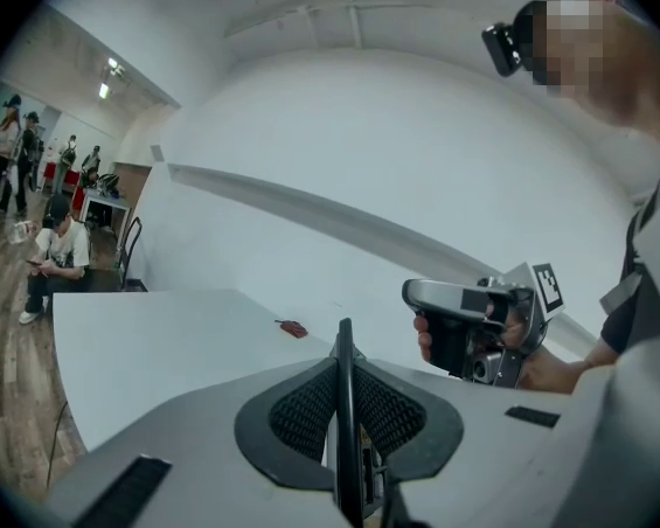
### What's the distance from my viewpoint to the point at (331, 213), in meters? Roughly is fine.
Roughly 0.95 meters from the viewpoint.

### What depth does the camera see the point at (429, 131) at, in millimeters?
It's roughly 718 millimeters from the lens.

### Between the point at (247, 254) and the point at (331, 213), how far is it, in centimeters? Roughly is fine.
Roughly 60 centimeters.

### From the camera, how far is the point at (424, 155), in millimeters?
Estimated at 714 millimeters.

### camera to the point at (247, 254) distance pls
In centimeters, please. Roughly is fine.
It's roughly 109 centimeters from the lens.

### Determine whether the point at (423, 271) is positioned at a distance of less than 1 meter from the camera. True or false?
true

